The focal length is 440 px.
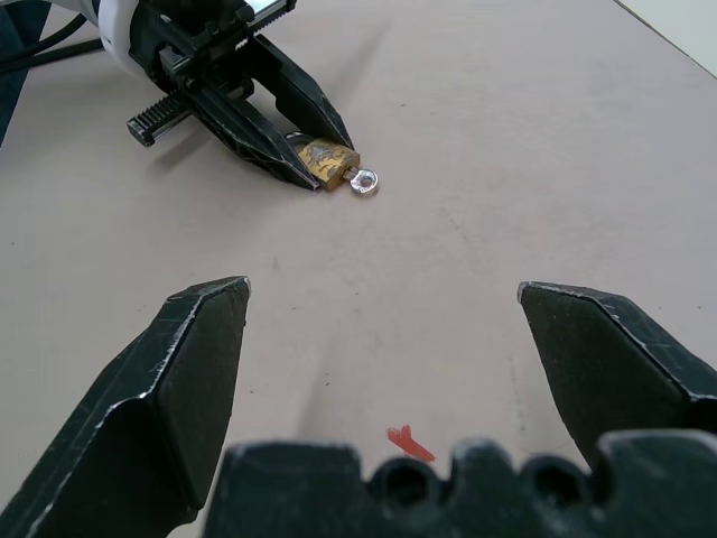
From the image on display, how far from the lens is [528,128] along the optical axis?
0.718ft

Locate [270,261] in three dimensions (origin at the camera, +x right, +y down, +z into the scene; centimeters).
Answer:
(-3.3, -0.3, 18.0)

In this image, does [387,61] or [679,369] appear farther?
[387,61]

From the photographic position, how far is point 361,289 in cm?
17.1

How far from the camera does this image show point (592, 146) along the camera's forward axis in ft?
0.688

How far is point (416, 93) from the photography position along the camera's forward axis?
242 mm

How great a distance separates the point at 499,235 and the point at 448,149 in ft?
0.185

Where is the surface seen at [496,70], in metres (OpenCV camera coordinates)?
(0.083, -0.114, 0.250)

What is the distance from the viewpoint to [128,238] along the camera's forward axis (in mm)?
189

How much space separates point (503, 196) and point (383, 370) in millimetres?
97

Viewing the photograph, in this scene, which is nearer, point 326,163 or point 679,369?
point 679,369

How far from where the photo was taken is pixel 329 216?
0.193 m

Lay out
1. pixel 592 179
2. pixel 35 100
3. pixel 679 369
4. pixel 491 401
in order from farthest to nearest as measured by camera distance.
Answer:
1. pixel 35 100
2. pixel 592 179
3. pixel 491 401
4. pixel 679 369

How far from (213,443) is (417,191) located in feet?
0.494

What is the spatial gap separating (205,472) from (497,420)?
0.326ft

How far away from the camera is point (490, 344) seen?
15.4 centimetres

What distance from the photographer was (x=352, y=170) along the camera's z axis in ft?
0.681

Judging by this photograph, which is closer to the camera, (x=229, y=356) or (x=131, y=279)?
(x=229, y=356)

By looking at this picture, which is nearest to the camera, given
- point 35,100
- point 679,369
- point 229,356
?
point 679,369

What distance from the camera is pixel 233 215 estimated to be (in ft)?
0.638

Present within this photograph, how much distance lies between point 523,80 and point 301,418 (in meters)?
0.215

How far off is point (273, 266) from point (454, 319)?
0.074 metres

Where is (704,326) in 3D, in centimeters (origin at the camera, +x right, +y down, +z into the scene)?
(12.3, 2.0, 15.2)
